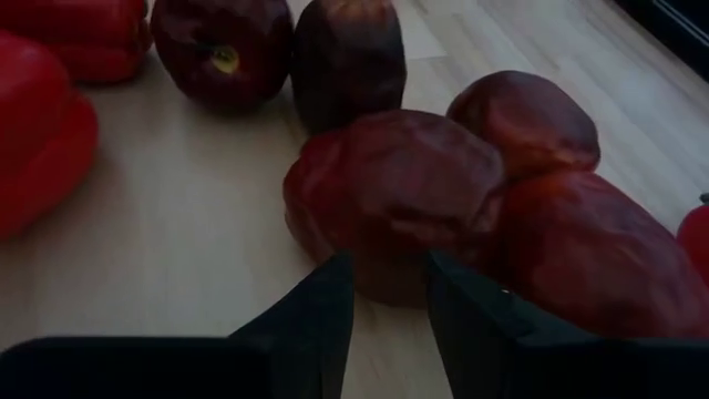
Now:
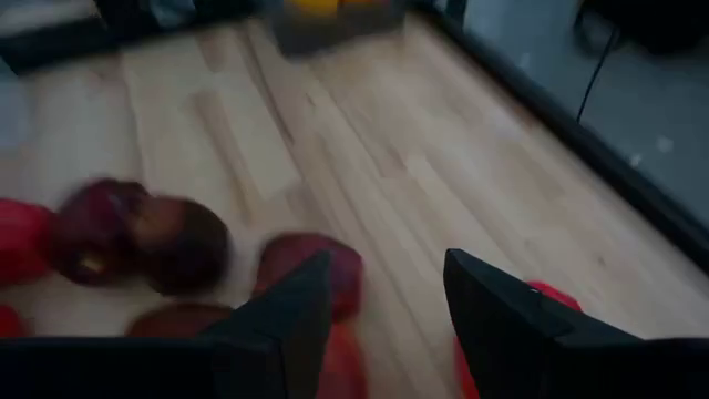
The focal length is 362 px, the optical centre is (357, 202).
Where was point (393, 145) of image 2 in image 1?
[540, 44]
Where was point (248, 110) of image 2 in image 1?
out of view
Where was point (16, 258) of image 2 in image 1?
[95, 42]
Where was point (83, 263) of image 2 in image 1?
[215, 60]
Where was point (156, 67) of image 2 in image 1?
out of view
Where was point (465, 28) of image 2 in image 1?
out of view
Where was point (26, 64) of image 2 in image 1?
out of view
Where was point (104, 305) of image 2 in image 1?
[212, 143]
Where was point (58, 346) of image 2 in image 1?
on the gripper
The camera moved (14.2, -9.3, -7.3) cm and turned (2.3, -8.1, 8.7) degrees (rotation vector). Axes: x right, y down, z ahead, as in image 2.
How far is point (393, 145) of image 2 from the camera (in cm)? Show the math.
Match in image 1: (540, 44)
Lens distortion: small
Corrected for the turn = (540, 44) rotated by (-2.3, 8.1, -8.7) degrees = (577, 18)
Disparity in x = 577 - 393 = 184 px
Pixels from centre = 577 - 357 = 220 px
Depth = (focal length * move right - pixels from centre * move ahead) / disparity = (362 * 14.2 - 220 * (-7.3)) / 184 = (5140.4 - (-1606)) / 184 = 6746.4 / 184 = 36.7 cm
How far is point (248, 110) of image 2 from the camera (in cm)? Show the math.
Match in image 1: out of view, so can't triangulate
Depth by eye ≈ 39.6 cm
